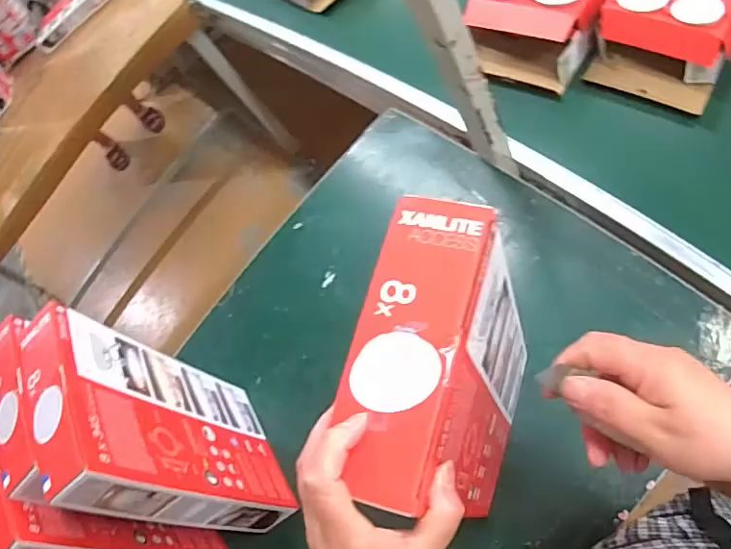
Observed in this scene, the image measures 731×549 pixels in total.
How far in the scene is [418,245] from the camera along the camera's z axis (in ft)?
1.134

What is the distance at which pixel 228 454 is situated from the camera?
0.601 metres

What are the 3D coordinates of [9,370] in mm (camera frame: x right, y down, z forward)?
(-349, 84, 491)

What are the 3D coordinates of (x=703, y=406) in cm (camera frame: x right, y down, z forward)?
(16.5, 6.4, 25.1)

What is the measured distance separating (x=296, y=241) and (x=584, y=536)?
0.522 metres

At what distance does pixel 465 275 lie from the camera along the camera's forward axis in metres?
0.330

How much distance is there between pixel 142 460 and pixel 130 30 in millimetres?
1326

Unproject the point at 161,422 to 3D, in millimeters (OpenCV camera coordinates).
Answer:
(-200, 137, 532)

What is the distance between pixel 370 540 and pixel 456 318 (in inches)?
5.16

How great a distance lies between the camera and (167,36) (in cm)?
130.6

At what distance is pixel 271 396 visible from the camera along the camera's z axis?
0.721 meters

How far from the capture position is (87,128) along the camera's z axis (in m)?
1.292

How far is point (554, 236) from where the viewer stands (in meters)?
0.668

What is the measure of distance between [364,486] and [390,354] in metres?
0.074

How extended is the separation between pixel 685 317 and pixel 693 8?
424mm

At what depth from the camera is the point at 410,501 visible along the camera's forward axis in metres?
0.290

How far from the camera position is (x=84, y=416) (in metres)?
0.437
